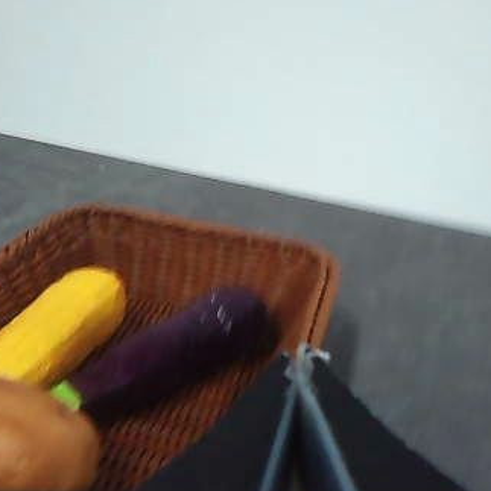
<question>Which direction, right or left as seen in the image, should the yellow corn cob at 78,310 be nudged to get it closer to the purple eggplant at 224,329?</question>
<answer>Right.</answer>
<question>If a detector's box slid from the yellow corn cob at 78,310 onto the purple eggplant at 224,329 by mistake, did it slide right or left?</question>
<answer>Right.</answer>
